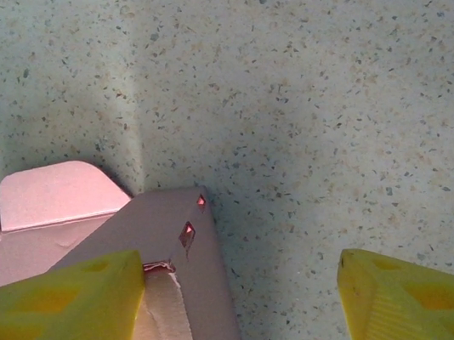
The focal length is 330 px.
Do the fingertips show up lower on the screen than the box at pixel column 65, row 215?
Yes.
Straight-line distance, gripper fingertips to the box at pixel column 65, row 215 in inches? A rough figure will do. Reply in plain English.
The separation between the fingertips and the box measures 6 in.
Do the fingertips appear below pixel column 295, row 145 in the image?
Yes.
